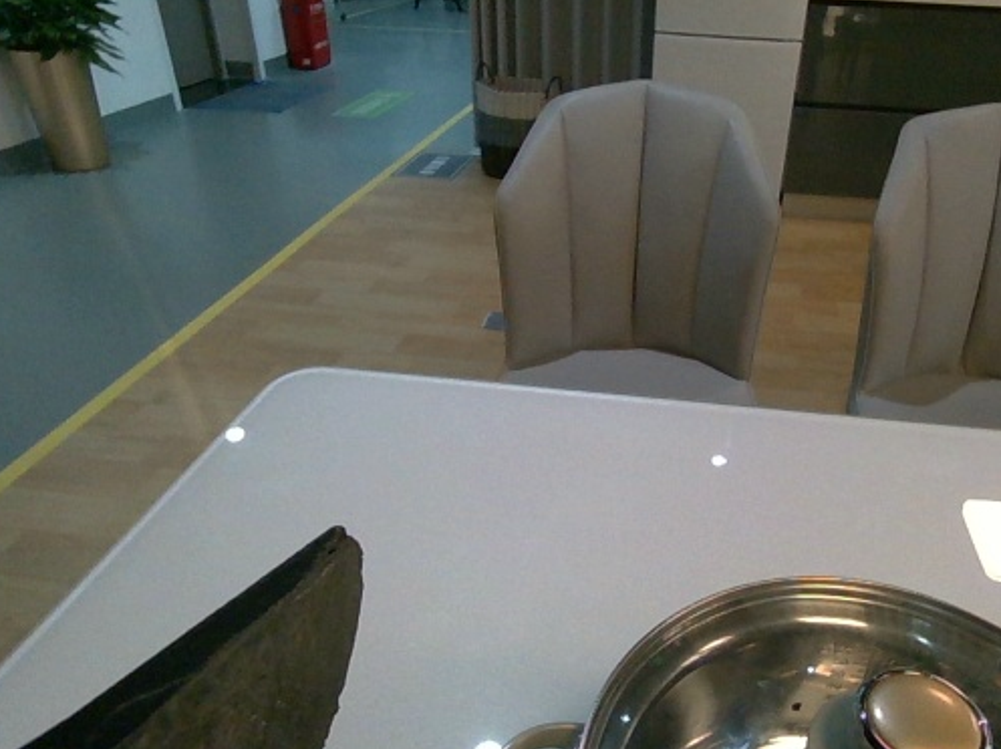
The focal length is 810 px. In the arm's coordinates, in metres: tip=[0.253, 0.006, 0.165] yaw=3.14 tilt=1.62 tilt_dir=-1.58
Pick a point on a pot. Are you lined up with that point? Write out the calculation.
Pot: pixel (647, 673)
Going straight down, the gripper lands: below the picture
Offset right in the picture ≈ 0.014 m
Offset up in the picture ≈ 0.183 m
Picture right, in the arm's axes = (cos(yaw), sin(yaw)) = (cos(3.14), sin(3.14)) = (-1.000, 0.002)
Picture up, in the arm's axes = (-sin(yaw), cos(yaw)) = (-0.002, -1.000)
Move = offset right × picture right + offset up × picture up = 0.014 × (-1.000, 0.002) + 0.183 × (-0.002, -1.000) = (-0.014, -0.183) m
Goal = tip + move = (0.253, 0.006) + (-0.014, -0.183) = (0.239, -0.177) m
Distance to move = √((-0.014)² + (-0.183)²) = 0.184 m
Lined up (within 0.02 m)? 0.184 ≥ 0.02, so no
